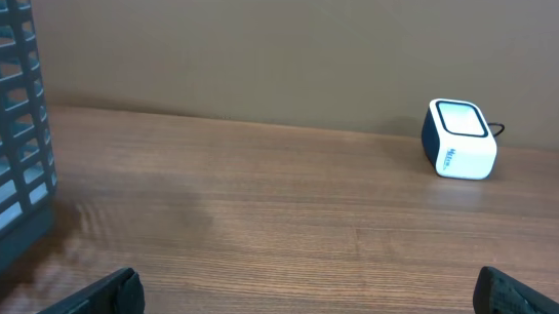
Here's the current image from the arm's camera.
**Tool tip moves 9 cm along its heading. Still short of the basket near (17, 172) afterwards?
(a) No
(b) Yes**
(b)

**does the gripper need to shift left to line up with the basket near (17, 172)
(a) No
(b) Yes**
(b)

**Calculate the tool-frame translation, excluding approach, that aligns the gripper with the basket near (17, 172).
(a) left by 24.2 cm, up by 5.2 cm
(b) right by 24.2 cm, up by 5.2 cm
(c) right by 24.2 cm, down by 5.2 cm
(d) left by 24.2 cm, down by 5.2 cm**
(d)

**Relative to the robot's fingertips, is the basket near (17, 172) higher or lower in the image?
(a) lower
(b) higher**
(b)

